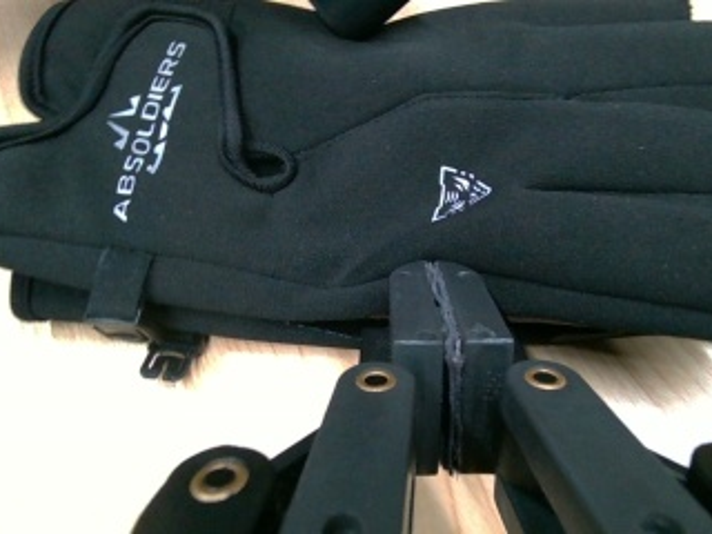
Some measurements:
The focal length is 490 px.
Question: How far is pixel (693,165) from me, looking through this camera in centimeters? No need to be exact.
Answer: about 9 centimeters

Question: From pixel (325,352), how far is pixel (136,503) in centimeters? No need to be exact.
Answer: about 5 centimeters

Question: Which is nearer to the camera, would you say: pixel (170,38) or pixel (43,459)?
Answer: pixel (43,459)

